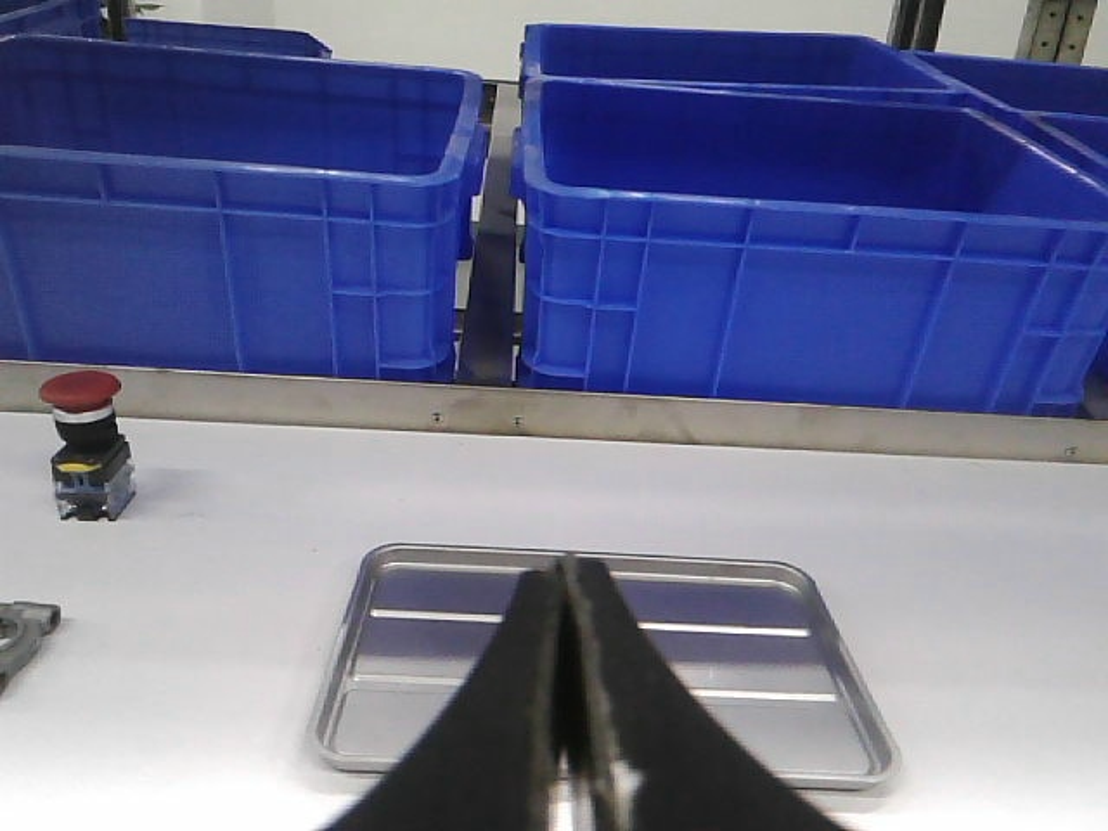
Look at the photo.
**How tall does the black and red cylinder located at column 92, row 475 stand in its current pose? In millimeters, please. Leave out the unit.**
76

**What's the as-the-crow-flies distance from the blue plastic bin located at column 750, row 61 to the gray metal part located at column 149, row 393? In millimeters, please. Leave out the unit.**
845

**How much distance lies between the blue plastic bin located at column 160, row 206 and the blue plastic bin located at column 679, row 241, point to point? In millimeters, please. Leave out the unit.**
323

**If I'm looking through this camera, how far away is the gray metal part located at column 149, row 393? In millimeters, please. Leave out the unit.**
588

